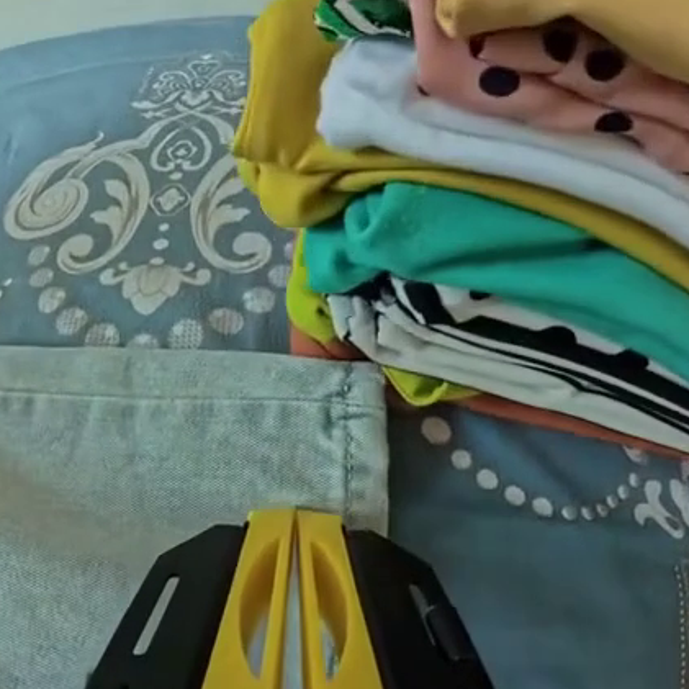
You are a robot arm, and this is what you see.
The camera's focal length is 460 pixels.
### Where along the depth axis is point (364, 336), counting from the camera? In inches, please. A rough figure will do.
about 6 inches

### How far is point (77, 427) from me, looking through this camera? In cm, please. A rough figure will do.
about 18 centimeters

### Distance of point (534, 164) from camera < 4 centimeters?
nope

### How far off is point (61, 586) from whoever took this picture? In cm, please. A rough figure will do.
about 15 centimeters

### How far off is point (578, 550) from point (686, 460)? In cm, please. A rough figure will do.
about 11 centimeters

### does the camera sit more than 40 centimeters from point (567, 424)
nope

